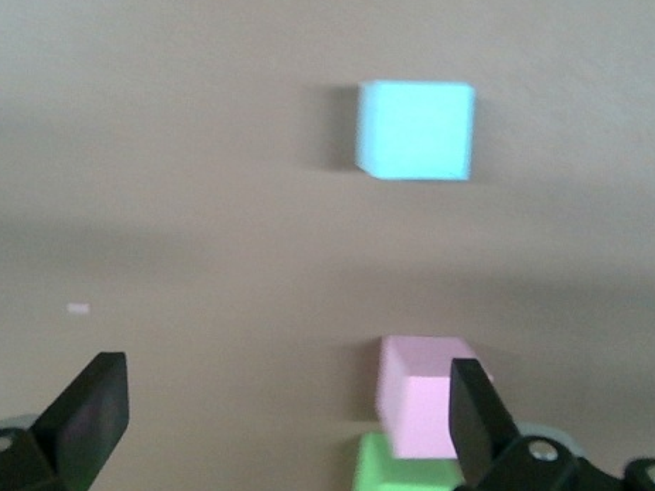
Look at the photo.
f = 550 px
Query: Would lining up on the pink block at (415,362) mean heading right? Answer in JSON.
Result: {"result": true}
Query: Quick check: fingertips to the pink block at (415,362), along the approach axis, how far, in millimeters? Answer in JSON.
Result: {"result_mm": 203}
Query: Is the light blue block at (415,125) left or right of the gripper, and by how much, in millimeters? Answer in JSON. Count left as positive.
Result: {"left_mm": -65}
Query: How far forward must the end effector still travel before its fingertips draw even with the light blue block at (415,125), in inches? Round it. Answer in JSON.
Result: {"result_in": 7}
